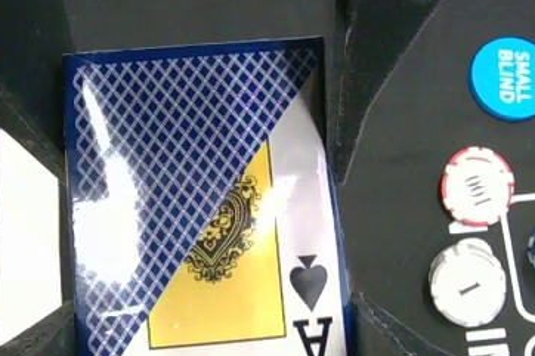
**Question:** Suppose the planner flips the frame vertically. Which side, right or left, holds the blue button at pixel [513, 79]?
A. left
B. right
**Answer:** B

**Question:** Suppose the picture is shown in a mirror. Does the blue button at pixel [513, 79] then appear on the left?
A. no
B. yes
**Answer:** B

